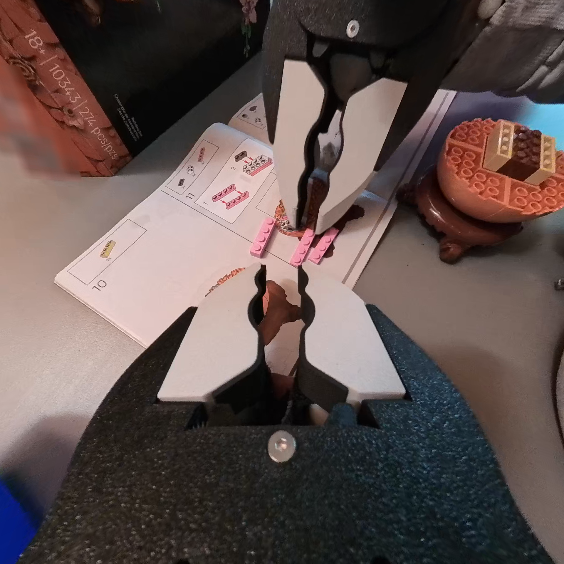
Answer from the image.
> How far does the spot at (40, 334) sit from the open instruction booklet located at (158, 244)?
About 3.5 inches.
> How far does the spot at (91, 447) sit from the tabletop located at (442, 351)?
About 7.1 inches.
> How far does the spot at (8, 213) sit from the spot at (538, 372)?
About 15.3 inches.
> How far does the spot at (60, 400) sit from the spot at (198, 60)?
About 11.3 inches.
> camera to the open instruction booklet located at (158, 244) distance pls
About 7.0 inches.
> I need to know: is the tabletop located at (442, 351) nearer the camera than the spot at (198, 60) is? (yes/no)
Yes.
